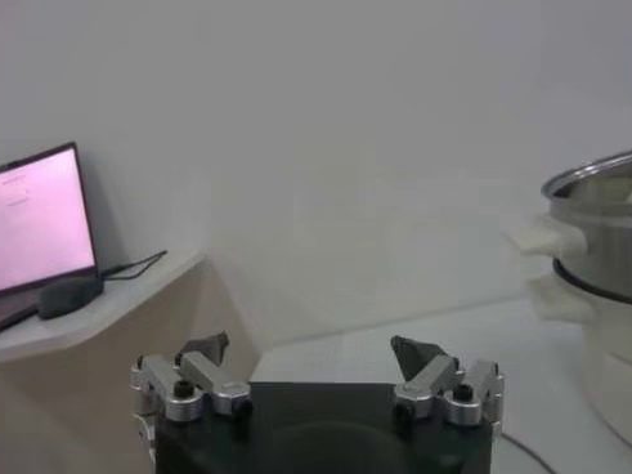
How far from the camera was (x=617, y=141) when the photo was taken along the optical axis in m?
0.632

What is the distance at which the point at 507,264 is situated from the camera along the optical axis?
690 millimetres

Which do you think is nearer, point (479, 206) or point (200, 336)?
point (479, 206)

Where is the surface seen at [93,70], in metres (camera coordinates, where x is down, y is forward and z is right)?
(-0.294, 0.725, -0.394)

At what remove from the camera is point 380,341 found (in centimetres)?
68.0

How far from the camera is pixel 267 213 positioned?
0.730 meters

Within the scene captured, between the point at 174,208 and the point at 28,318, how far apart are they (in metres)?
0.291

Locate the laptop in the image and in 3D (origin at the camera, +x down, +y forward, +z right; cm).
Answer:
(17, 224), at (-2.3, 75.7, -55.8)

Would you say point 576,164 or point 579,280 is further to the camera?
point 576,164

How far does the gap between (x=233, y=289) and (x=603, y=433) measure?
56.3 centimetres

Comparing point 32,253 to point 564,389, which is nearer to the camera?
point 564,389

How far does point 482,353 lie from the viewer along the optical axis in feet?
1.877

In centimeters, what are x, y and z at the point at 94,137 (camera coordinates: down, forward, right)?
(-18.2, 75.0, -40.4)

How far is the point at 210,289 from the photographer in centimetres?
77.5

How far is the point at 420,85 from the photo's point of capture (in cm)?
65.4

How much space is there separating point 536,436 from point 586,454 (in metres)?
0.042

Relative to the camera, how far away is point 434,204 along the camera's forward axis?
0.687 metres

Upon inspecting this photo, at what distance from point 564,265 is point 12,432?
1.139 metres
